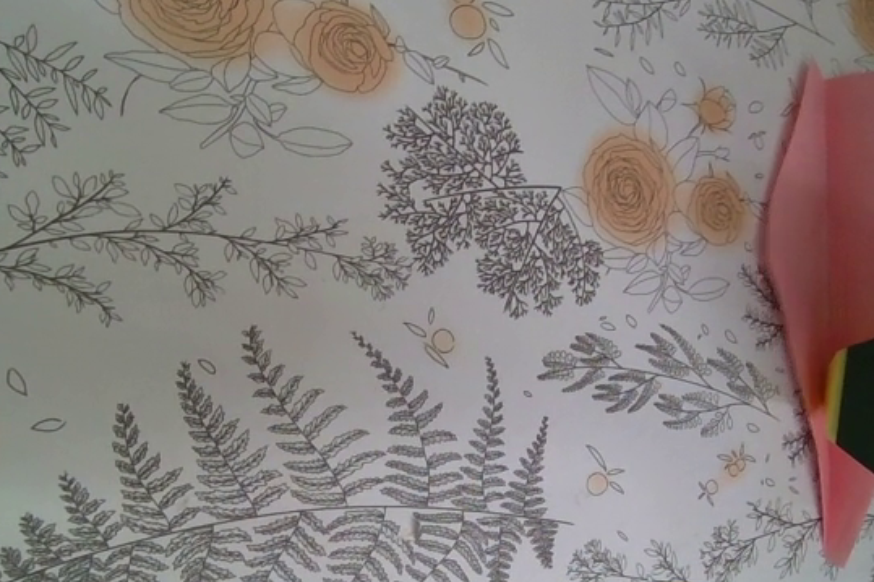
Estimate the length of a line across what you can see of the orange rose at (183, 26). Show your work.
True size ≈ 3.6 cm
Endpoints: (127, 26), (269, 26)
Apparent size = 269 - 127 = 142 px
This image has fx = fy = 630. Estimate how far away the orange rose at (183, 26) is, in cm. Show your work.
Distance = focal length * true size / apparent size = 630 * 3.6 / 142 = 16.0 cm
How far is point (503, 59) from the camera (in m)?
0.205
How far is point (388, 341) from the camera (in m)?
0.187
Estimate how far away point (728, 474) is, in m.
0.240
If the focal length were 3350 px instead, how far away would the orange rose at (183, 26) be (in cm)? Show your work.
Distance = focal length * true size / apparent size = 3350 * 3.6 / 142 = 84.9 cm
